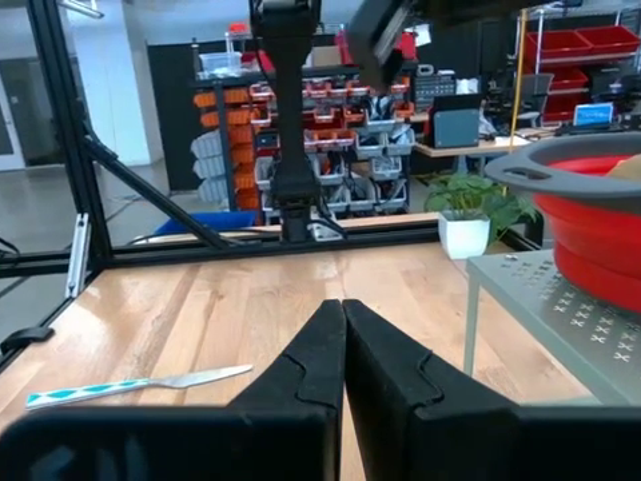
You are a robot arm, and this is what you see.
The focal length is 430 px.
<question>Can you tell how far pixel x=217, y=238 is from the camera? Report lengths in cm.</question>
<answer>78.6 centimeters</answer>
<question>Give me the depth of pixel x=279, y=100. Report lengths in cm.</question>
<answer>64.8 centimeters</answer>
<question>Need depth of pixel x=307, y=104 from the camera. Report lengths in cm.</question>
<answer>240.9 centimeters</answer>
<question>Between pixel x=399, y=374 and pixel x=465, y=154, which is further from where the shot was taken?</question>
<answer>pixel x=465, y=154</answer>
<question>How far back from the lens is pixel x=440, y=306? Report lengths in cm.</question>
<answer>57.8 centimeters</answer>
